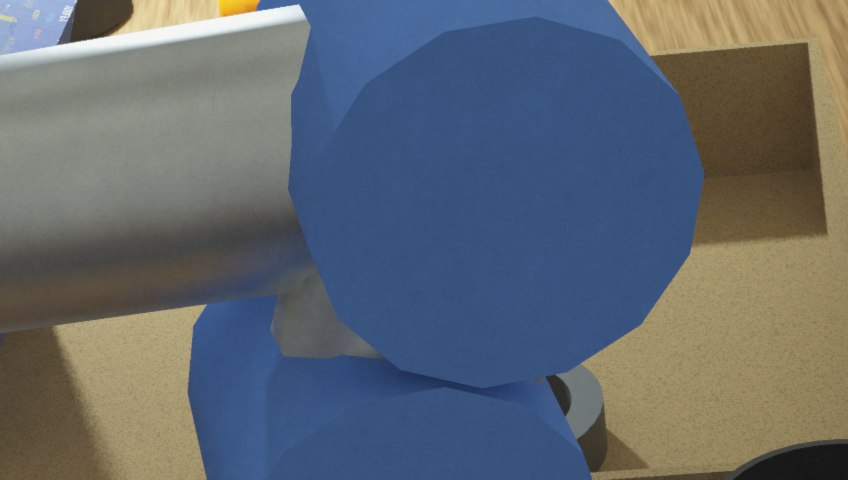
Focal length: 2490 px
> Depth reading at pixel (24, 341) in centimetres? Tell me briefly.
I'd estimate 122.8 centimetres.
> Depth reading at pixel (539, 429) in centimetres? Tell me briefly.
I'd estimate 69.2 centimetres.
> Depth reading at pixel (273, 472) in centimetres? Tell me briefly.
I'd estimate 68.2 centimetres.
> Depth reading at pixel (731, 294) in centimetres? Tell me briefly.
I'd estimate 119.0 centimetres.
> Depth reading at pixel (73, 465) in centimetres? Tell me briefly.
I'd estimate 111.8 centimetres.
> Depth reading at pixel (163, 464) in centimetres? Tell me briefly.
I'd estimate 111.0 centimetres.
